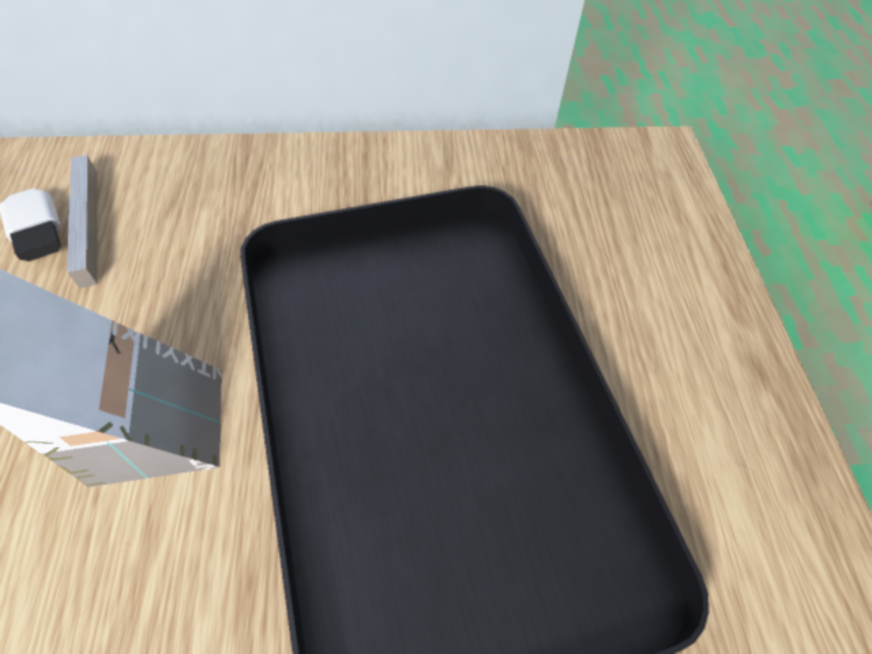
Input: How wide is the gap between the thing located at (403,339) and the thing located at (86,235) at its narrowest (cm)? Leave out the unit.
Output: 7.7
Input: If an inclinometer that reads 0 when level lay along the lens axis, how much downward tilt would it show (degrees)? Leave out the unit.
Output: 56
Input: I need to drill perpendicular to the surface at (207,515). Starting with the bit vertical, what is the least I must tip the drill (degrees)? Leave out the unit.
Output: 0
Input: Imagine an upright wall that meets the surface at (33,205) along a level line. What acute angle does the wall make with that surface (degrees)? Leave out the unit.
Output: 90
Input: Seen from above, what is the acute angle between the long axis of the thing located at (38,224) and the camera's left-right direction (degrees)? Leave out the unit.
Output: 60
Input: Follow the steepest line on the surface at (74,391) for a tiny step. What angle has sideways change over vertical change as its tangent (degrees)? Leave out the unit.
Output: 31
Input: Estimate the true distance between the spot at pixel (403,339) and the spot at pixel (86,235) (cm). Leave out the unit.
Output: 17.5
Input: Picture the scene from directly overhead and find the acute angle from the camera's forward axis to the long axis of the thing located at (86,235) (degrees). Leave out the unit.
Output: 20
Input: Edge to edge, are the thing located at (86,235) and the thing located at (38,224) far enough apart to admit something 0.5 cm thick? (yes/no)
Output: Yes.
